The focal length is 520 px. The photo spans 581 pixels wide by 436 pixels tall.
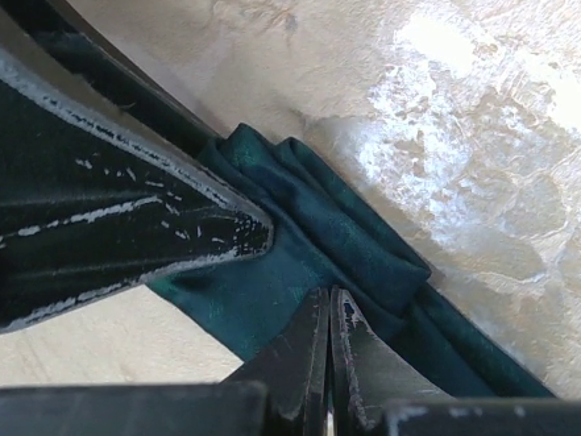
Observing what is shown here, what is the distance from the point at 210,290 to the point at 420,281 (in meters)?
0.067

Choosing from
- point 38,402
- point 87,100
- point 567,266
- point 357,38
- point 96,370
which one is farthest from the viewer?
point 96,370

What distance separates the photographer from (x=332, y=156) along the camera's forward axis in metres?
0.166

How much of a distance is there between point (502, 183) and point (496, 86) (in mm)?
27

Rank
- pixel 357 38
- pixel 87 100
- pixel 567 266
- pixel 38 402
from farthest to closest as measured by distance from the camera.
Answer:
pixel 357 38, pixel 567 266, pixel 87 100, pixel 38 402

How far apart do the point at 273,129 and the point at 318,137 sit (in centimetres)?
1.7

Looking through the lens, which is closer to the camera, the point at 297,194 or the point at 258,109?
the point at 297,194

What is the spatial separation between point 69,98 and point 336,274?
0.270ft

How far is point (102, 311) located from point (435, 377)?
13.9 centimetres

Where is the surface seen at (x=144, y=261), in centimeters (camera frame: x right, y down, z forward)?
(-3.8, 1.1, 13.7)

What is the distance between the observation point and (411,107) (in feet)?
0.501

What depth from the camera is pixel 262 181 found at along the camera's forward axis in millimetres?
157

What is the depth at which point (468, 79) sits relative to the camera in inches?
5.69

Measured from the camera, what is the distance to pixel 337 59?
0.531ft

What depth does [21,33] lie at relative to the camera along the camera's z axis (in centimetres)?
10.3

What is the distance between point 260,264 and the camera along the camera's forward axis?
0.160m

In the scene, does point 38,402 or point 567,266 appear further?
point 567,266

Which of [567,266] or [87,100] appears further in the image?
[567,266]

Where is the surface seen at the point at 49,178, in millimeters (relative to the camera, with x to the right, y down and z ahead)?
(-52, -8, 117)

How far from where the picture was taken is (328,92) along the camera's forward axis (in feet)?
0.539

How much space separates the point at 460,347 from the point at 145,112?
4.39 inches

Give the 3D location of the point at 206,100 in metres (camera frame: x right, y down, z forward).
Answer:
(-0.029, -0.041, 0.185)

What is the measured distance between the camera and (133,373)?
0.214 m
